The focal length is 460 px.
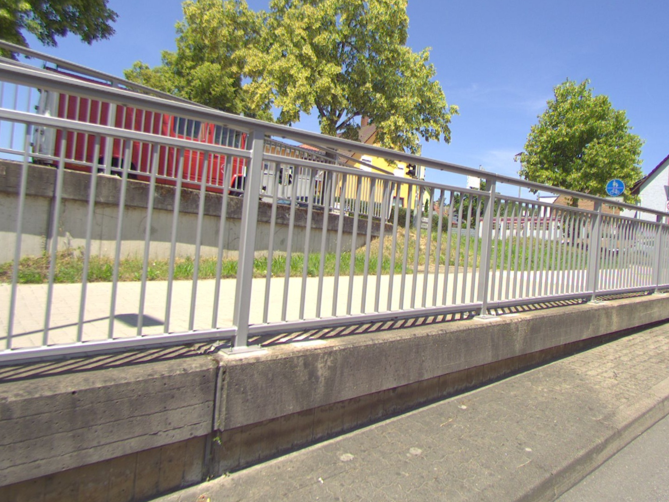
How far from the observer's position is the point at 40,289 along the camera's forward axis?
4.68 metres

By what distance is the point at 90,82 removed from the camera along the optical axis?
82.1 inches

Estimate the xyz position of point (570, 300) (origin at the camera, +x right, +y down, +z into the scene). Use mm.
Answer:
(2904, 588, 5560)

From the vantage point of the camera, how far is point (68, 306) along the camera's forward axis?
13.3 feet

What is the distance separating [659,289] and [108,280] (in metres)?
8.46

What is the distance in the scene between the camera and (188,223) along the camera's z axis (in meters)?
7.02

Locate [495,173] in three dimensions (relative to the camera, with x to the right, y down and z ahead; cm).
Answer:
(147, -68, 410)

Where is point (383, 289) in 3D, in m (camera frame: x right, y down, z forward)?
(0.65, 0.49, 6.09)

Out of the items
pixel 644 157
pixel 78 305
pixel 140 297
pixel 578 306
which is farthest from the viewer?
pixel 644 157

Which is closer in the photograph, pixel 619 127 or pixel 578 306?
pixel 578 306

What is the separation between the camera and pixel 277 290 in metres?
5.58

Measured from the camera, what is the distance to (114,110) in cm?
615

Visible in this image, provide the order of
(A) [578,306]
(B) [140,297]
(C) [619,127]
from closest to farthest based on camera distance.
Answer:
1. (B) [140,297]
2. (A) [578,306]
3. (C) [619,127]

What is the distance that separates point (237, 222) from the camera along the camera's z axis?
7.74 m

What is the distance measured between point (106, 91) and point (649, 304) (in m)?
7.13

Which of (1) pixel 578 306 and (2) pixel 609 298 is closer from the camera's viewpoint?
(1) pixel 578 306

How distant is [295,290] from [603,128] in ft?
65.5

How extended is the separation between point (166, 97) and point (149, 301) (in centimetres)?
261

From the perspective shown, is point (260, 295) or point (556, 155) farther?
point (556, 155)

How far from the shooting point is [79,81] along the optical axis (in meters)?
2.05

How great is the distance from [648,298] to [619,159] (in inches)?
648

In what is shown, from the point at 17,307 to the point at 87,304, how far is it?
1.65 feet

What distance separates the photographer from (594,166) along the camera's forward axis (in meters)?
19.9
